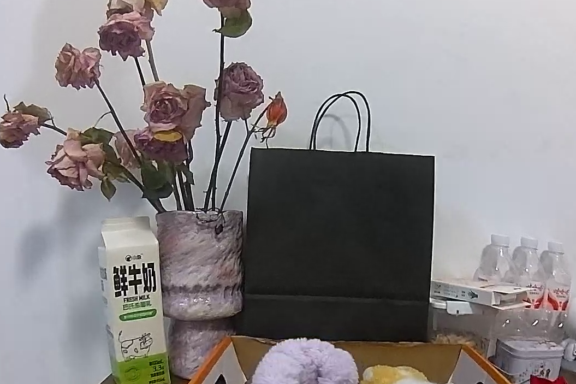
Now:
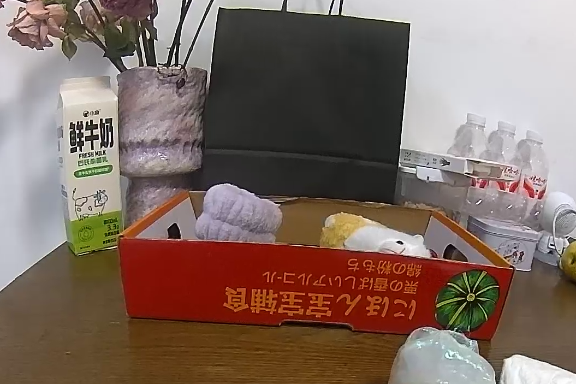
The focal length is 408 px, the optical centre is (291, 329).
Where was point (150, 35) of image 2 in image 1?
[187, 179]
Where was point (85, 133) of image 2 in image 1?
[128, 277]
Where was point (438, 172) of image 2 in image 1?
[467, 305]
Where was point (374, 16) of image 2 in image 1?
[400, 148]
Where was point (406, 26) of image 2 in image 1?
[431, 159]
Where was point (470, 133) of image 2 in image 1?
[495, 255]
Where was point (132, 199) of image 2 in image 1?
[175, 339]
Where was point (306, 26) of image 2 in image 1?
[335, 164]
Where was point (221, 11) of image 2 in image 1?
[254, 151]
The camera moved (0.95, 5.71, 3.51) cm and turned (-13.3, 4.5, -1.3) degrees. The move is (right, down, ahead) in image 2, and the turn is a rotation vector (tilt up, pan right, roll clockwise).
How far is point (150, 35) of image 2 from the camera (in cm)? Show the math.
Same point in image 1: (187, 179)
Lens distortion: too large to triangulate
Depth by eye ≈ 38.1 cm
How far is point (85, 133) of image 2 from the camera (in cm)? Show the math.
Same point in image 1: (128, 277)
Lens distortion: too large to triangulate
Depth by eye ≈ 40.8 cm
